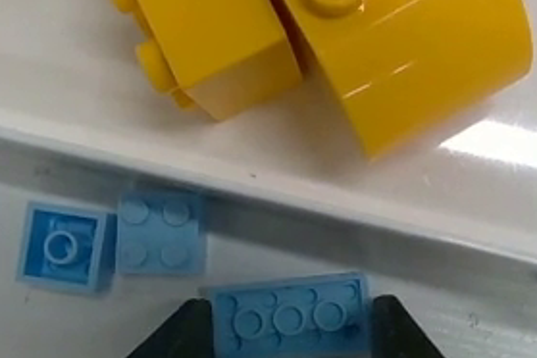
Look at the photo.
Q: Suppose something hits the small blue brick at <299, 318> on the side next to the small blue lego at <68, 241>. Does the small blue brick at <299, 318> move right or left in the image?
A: right
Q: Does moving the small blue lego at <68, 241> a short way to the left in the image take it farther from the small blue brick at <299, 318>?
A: yes
